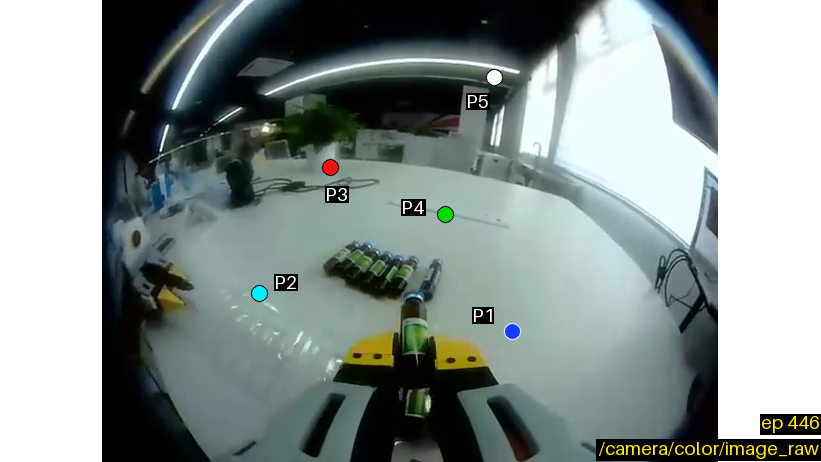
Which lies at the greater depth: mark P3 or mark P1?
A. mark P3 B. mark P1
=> A
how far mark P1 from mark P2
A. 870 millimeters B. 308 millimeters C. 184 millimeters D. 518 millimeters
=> B
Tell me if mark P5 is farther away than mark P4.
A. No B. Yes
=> B
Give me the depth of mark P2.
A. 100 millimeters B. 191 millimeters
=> B
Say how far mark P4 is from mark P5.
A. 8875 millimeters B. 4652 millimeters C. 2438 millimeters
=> B
